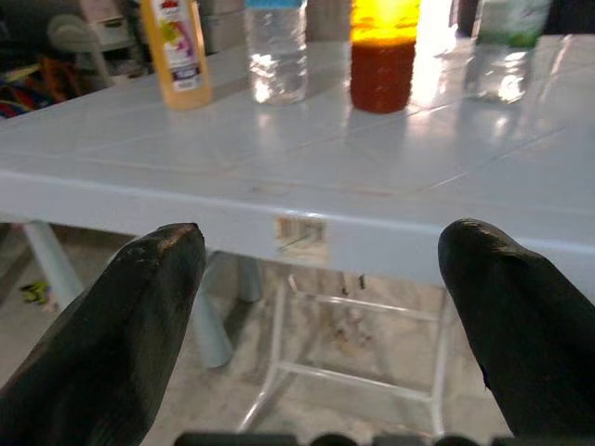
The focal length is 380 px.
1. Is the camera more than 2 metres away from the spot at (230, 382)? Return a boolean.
False
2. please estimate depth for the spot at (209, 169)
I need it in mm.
284 millimetres.
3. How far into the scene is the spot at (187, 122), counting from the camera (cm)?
38.3 centimetres.
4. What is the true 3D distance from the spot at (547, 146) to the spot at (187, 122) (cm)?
30.9 centimetres.
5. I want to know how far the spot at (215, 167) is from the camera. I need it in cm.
28.5 centimetres.
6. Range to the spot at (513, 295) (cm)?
7.1 centimetres.
